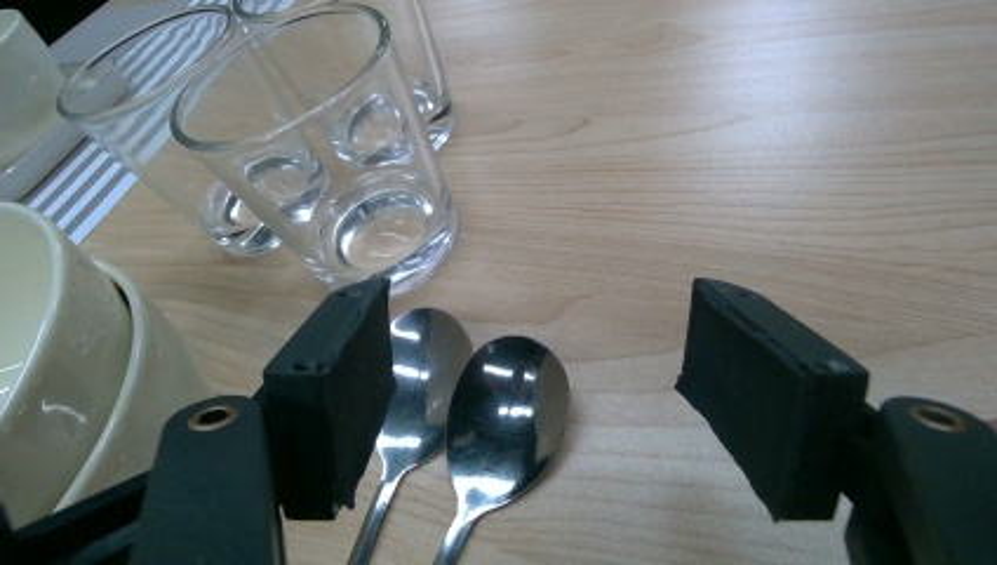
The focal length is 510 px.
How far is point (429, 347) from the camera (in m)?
0.161
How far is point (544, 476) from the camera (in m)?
0.149
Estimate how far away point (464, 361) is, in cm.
16.1
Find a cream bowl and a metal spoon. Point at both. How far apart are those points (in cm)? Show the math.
Cream bowl: pixel (64, 311), depth ≈ 11.2 cm
Metal spoon: pixel (506, 422), depth ≈ 14.4 cm
Difference across the image ≈ 10.4 cm
Depth difference = 14.4 − 11.2 = 3.2 cm
Distance = √(difference across the image² + depth difference²) = √(10.4² + 3.2²) = 10.9 cm
